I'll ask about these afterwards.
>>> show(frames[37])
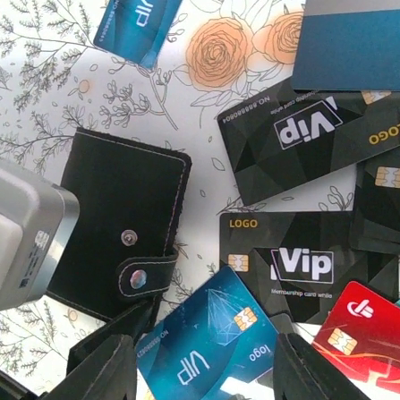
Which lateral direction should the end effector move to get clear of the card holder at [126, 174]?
right
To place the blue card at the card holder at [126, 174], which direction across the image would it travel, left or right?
left
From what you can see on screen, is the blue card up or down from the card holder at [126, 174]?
down
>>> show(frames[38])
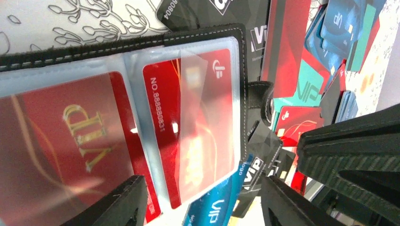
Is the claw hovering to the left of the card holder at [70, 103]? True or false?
false
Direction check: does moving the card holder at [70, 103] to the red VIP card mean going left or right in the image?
right
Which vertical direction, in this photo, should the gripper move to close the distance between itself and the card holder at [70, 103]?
up
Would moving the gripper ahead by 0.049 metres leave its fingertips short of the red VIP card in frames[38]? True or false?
false
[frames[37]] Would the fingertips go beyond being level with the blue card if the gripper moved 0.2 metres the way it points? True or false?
true
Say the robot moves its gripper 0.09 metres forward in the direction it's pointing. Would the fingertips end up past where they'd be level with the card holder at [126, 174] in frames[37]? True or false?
false
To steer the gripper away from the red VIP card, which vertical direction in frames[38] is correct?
down
